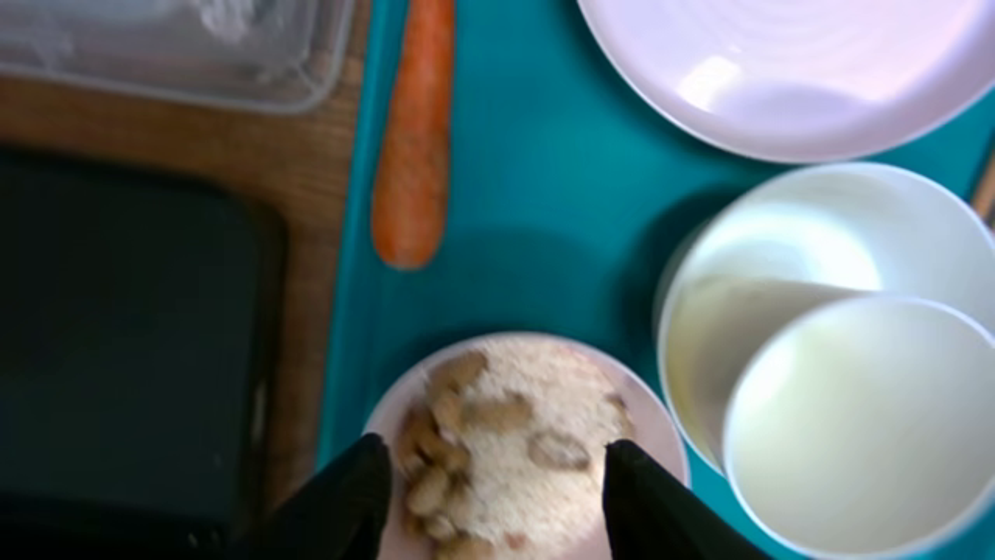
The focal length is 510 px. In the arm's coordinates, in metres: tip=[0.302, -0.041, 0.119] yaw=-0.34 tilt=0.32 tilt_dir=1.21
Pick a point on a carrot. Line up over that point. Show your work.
Carrot: pixel (412, 171)
Spot straight below the gripper: (494, 319)
Error right in the image ≈ -0.030 m
Error up in the image ≈ 0.059 m
Image right, in the arm's axes = (cos(yaw), sin(yaw)) = (cos(-0.34), sin(-0.34)) = (0.943, -0.333)
Image up, in the arm's axes = (-sin(yaw), cos(yaw)) = (0.333, 0.943)
Move = error right × image right + error up × image up = -0.030 × (0.943, -0.333) + 0.059 × (0.333, 0.943) = (-0.009, 0.066) m
Goal = tip + move = (0.302, -0.041) + (-0.009, 0.066) = (0.293, 0.025) m
Distance to move = √((-0.009)² + 0.066²) = 0.067 m
Lined up before moving (within 0.02 m)? 0.067 ≥ 0.02, so no
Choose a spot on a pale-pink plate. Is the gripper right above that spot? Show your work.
Pale-pink plate: pixel (799, 80)
Spot straight below the gripper: (494, 319)
Error right in the image ≈ 0.118 m
Error up in the image ≈ 0.099 m
Image right, in the arm's axes = (cos(yaw), sin(yaw)) = (cos(-0.34), sin(-0.34)) = (0.943, -0.333)
Image up, in the arm's axes = (-sin(yaw), cos(yaw)) = (0.333, 0.943)
Move = error right × image right + error up × image up = 0.118 × (0.943, -0.333) + 0.099 × (0.333, 0.943) = (0.144, 0.054) m
Goal = tip + move = (0.302, -0.041) + (0.144, 0.054) = (0.446, 0.013) m
Distance to move = √(0.144² + 0.054²) = 0.154 m
Lined up (within 0.02 m)? 0.154 ≥ 0.02, so no
